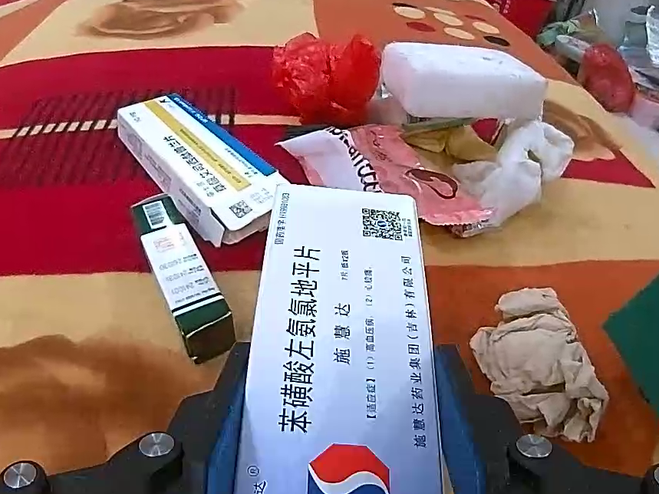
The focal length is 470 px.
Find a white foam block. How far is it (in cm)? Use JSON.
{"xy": [462, 80], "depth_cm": 24.2}
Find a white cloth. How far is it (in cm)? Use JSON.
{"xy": [526, 157], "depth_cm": 25.7}
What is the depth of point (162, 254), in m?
0.18
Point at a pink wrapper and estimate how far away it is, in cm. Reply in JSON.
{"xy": [390, 172], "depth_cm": 21.6}
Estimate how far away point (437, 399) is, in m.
0.11
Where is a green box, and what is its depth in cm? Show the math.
Pixel: (185, 281)
Opposite edges: (159, 288), (207, 266)
Size in the image = √((207 − 159)² + (288 − 266)²) = 53 px
Actual size ≈ 2.1 cm
Distance = focal length × actual size / size in the image = 470 × 2.1 / 53 = 18.6 cm
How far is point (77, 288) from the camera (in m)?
0.19
